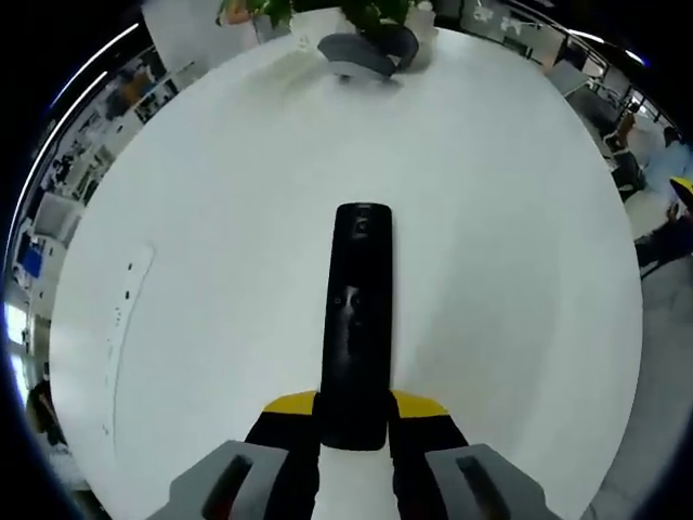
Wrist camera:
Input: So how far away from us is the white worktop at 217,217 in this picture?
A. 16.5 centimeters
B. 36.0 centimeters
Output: A
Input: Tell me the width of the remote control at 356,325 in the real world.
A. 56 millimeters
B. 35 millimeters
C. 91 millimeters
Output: B
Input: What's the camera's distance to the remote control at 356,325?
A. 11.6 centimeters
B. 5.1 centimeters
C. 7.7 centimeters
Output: A
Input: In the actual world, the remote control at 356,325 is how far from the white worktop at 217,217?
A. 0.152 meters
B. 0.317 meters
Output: A
